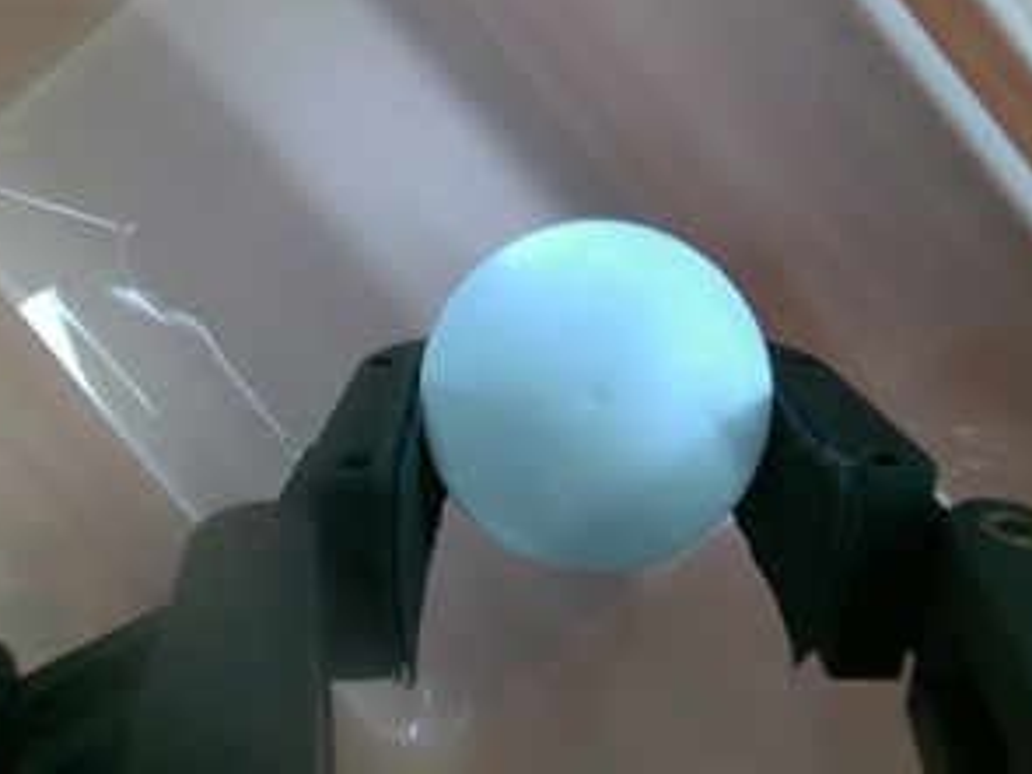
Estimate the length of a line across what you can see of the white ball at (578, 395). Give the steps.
Real span ≈ 3.9 cm
Endpoints: (421, 395), (771, 395)
Span in pixels = 771 − 421 = 350 px
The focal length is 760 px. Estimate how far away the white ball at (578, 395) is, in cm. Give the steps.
Depth = focal length × real span / span in pixels = 760 × 3.9 / 350 = 8.5 cm
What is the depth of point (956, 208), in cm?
8.9
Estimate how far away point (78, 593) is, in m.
0.160
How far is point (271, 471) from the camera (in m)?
0.204
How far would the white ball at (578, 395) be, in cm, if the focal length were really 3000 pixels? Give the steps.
Depth = focal length × real span / span in pixels = 3000 × 3.9 / 350 = 33.4 cm
